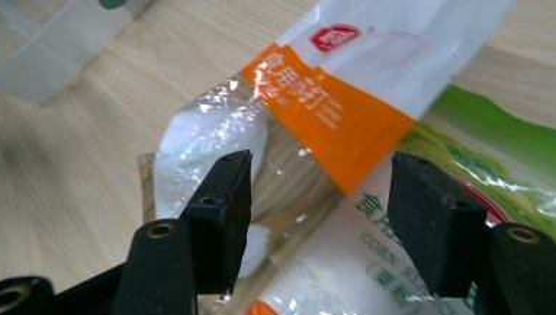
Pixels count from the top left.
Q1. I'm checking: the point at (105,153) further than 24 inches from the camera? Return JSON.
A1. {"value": false}

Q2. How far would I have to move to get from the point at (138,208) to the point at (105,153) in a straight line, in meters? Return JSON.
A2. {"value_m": 0.071}

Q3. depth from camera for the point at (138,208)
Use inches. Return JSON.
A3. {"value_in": 9.0}

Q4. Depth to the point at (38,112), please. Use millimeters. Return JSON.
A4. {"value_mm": 331}

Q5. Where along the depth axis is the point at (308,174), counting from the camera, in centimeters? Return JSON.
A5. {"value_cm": 13.6}

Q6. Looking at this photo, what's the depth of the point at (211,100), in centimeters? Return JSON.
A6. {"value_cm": 19.5}

